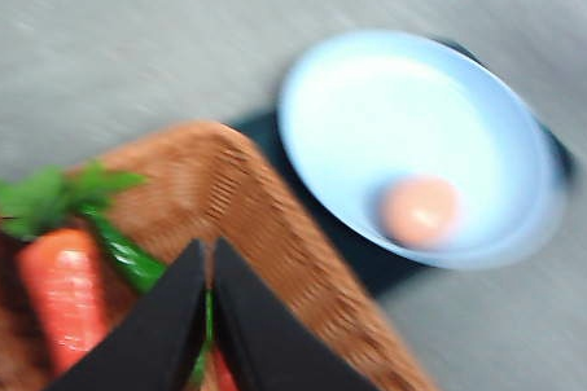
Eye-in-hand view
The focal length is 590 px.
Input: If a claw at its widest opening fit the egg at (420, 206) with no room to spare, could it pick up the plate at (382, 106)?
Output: no
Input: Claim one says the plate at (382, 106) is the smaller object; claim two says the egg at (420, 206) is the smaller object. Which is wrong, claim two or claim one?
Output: claim one
